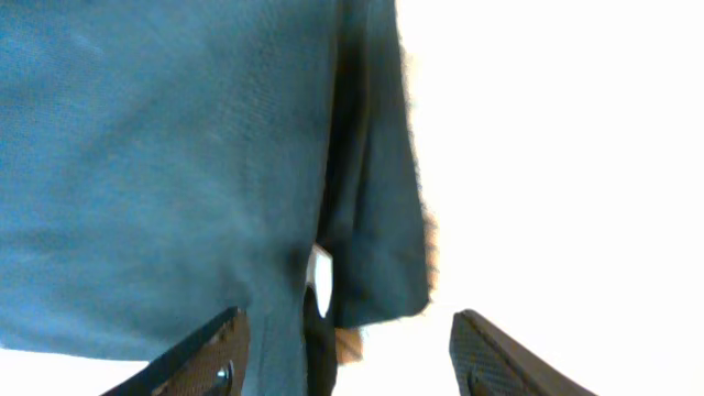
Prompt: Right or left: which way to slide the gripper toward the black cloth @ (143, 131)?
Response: left

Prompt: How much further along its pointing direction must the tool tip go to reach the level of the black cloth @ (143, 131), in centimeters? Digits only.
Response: 8.2

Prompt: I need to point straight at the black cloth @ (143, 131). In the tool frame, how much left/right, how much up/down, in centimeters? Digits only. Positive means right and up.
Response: -9.1, 3.2

